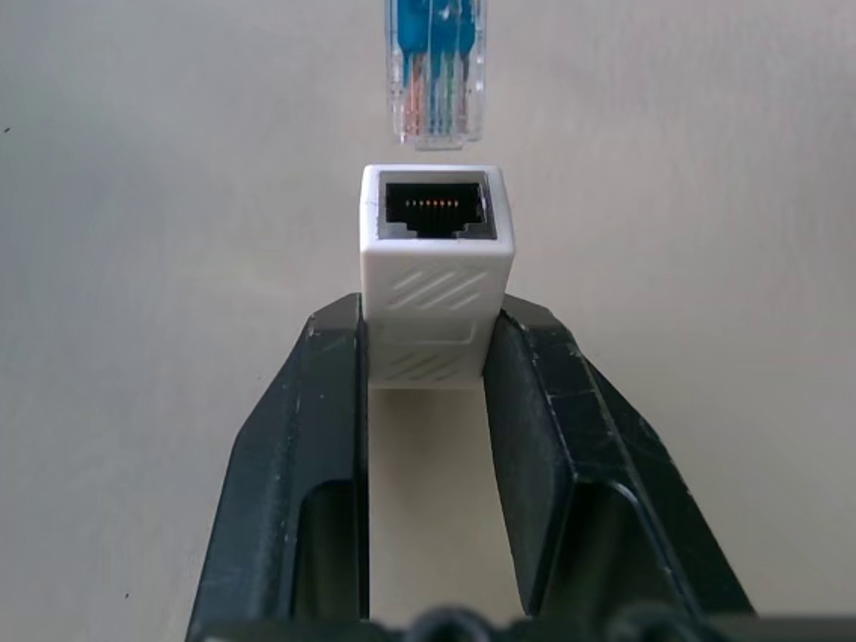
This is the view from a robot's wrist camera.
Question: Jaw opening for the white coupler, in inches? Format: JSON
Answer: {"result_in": 0.8}

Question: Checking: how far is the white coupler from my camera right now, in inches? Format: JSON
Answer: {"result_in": 3.3}

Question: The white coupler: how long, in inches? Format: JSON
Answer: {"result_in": 1.4}

